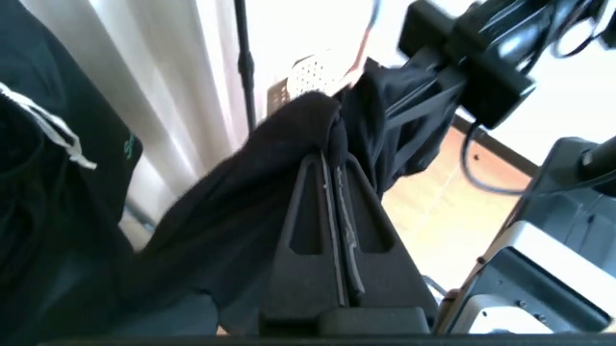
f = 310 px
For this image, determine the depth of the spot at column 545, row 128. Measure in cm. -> Close to 139.4 cm.
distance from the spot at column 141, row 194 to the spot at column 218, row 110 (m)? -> About 0.368 m.
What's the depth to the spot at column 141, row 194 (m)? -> Roughly 0.994 m from the viewpoint.
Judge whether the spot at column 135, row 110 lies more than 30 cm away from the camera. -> Yes.
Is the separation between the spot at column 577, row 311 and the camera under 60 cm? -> Yes.
